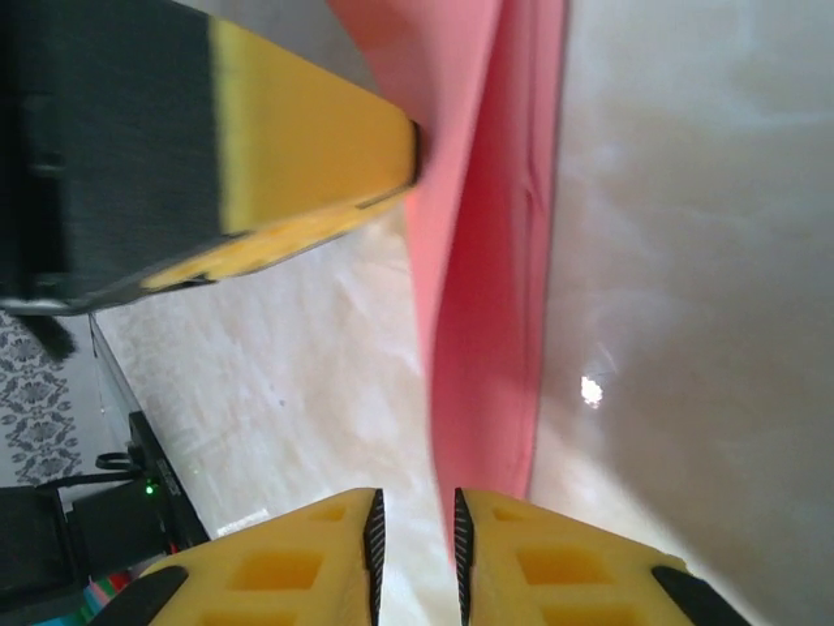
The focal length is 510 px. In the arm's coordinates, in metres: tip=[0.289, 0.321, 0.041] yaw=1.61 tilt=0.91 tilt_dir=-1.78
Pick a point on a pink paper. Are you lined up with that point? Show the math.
Pink paper: at (471, 65)
Going straight down, the gripper lands at: (530, 456)
Error right in the picture ~ -0.019 m
Error up in the picture ~ 0.082 m
Picture right, in the arm's axes = (cos(yaw), sin(yaw)) = (cos(1.61), sin(1.61)) = (-0.039, 0.999)
Picture up, in the arm's axes = (-sin(yaw), cos(yaw)) = (-0.999, -0.039)
Move = error right * picture right + error up * picture up = -0.019 * (-0.039, 0.999) + 0.082 * (-0.999, -0.039) = (-0.081, -0.022) m
Goal = tip + move = (0.289, 0.321) + (-0.081, -0.022) = (0.208, 0.299) m
Length of the move = sqrt((-0.081)**2 + (-0.022)**2) = 0.084 m
Lined up (within 0.02 m)? 0.084 >= 0.02, so no
